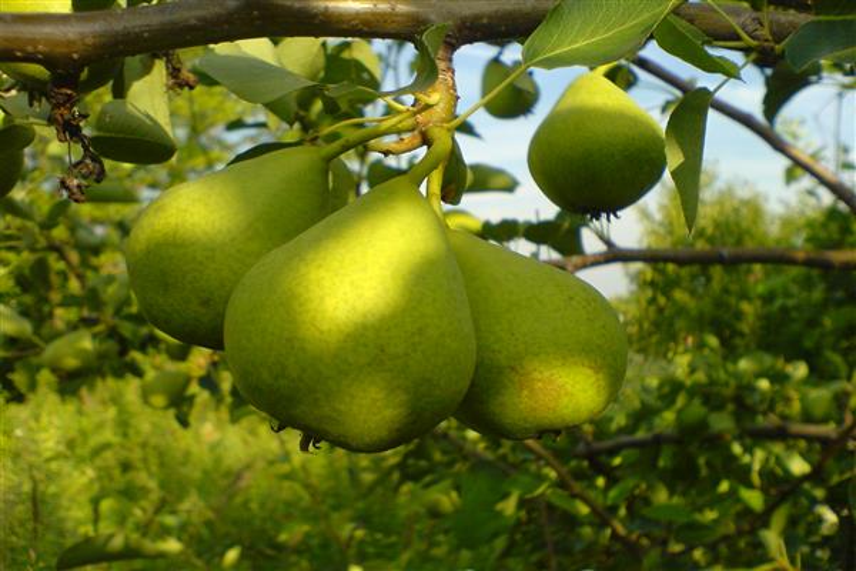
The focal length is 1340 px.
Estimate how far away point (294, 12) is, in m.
0.494
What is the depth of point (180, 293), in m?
0.471
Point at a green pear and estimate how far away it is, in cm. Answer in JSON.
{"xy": [355, 324], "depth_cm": 42.2}
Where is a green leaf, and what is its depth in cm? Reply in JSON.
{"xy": [688, 149], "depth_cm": 49.1}
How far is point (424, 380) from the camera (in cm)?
42.5
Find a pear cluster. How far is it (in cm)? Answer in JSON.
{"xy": [371, 310], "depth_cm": 42.4}
